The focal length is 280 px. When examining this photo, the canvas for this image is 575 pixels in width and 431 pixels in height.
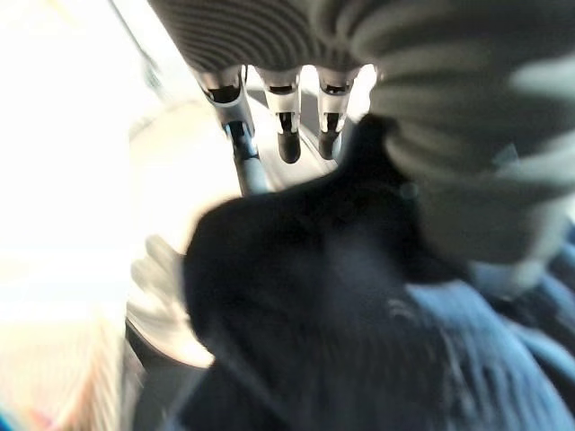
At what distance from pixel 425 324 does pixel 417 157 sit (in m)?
0.04

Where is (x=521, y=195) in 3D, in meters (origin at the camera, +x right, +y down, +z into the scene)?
(0.051, -0.008, 0.063)

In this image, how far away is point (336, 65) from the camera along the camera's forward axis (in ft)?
0.22

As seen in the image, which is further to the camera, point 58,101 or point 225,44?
point 58,101

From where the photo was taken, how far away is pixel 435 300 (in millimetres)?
76

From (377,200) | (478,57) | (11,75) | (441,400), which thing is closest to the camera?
(478,57)

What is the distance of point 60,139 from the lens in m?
0.27

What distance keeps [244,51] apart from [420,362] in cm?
8.5

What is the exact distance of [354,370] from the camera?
66mm

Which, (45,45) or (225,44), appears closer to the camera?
(225,44)

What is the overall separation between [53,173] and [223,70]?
0.874ft

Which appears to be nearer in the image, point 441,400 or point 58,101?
point 441,400

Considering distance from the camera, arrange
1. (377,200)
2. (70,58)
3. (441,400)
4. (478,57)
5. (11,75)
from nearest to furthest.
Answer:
(478,57) → (441,400) → (377,200) → (11,75) → (70,58)

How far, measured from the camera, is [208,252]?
0.292 feet

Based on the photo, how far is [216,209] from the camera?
95mm

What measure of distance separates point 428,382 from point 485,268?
0.04 m

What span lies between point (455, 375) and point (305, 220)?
5.8 cm

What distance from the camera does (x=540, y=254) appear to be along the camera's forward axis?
0.08m

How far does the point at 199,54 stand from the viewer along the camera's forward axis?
0.230 feet

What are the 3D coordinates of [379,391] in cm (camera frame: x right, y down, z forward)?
(2.0, 3.7, 6.5)

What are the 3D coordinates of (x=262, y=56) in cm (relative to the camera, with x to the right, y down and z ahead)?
(-0.7, -4.3, 6.8)

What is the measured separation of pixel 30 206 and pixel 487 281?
0.31 m

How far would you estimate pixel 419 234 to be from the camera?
85 mm
